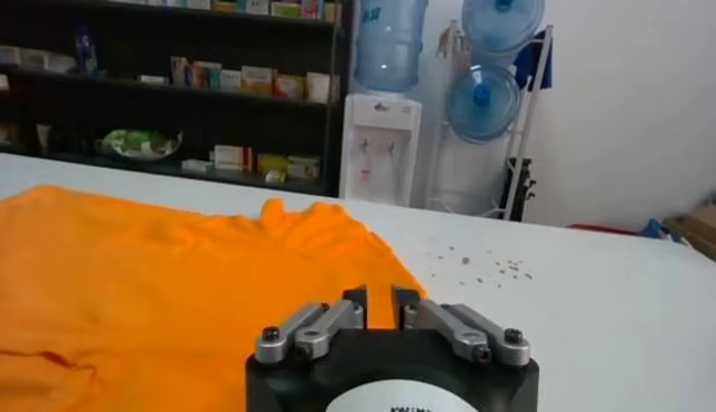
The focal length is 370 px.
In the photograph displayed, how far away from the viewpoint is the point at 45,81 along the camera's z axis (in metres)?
1.874

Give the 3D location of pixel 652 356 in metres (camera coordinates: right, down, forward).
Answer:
(0.239, 0.122, 0.299)

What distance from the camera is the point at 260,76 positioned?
1669 millimetres

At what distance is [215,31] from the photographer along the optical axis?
1719mm

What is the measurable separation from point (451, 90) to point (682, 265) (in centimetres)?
105.5

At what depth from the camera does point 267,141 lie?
185.6 centimetres

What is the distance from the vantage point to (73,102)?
1903mm

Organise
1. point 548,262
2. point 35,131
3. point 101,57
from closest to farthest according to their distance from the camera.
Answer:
point 548,262, point 35,131, point 101,57

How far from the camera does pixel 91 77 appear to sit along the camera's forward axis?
1620mm

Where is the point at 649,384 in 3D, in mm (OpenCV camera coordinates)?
(213, 131, 269)

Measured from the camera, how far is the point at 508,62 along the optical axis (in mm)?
1399

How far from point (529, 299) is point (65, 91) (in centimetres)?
238.6

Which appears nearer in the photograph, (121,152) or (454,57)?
(454,57)

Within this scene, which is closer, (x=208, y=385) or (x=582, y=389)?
(x=208, y=385)

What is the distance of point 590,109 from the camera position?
1674mm

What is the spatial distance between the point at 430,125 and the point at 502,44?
55.5 centimetres

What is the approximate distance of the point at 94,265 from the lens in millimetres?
346

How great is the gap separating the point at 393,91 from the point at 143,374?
1.389 m

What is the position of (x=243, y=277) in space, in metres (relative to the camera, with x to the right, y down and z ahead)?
(-0.115, 0.067, 0.353)

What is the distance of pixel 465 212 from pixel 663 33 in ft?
3.667

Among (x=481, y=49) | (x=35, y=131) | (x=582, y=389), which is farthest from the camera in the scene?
(x=35, y=131)

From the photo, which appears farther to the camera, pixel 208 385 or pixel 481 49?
pixel 481 49

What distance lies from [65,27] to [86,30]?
29.9cm
